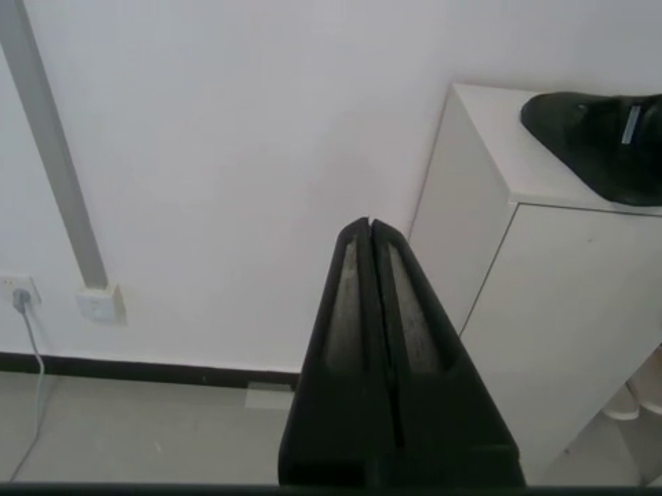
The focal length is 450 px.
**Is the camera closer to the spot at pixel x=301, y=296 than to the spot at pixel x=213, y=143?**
no

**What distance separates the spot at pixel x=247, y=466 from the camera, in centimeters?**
roughly 59.2 centimetres

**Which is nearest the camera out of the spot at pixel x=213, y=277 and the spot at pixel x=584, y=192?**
the spot at pixel x=584, y=192

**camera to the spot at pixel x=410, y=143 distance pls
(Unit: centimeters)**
roughly 42.7 centimetres

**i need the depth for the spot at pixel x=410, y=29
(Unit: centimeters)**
roughly 36.7 centimetres

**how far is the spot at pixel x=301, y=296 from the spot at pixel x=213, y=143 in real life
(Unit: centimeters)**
roughly 21.9 centimetres

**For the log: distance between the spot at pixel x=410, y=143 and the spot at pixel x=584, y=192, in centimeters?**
roughly 20.1 centimetres

